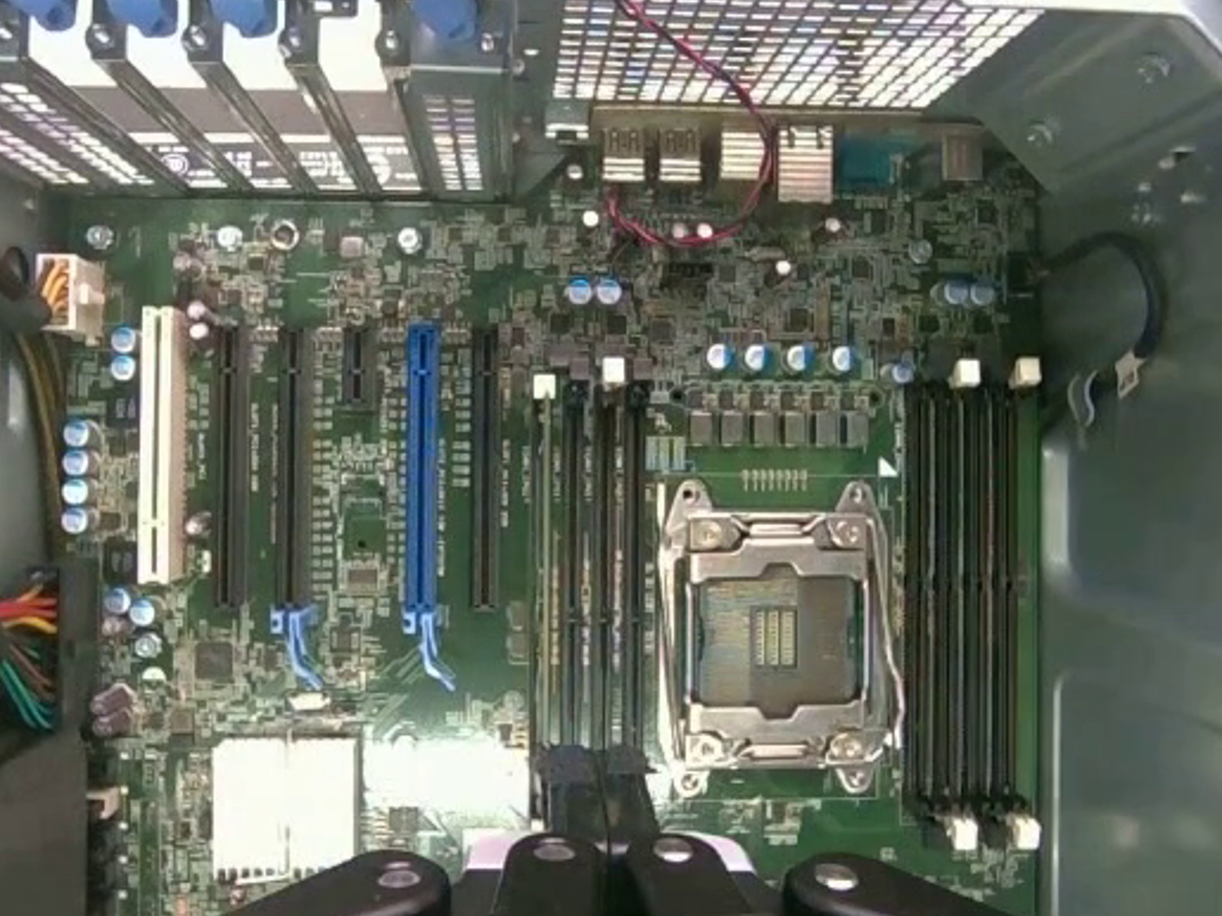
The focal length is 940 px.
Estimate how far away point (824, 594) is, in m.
0.307
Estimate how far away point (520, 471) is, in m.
0.306
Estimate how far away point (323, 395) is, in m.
0.304
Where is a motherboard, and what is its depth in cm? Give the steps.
Position in the image: (463, 487)
Opposite edges: (103, 571), (1035, 539)
Apparent span = sqrt((1035 - 103)^2 + (571 - 539)^2) = 933 px
Actual span: about 30.7 cm
Depth = focal length * actual span / apparent span = 940 * 30.7 / 933 = 30.9 cm
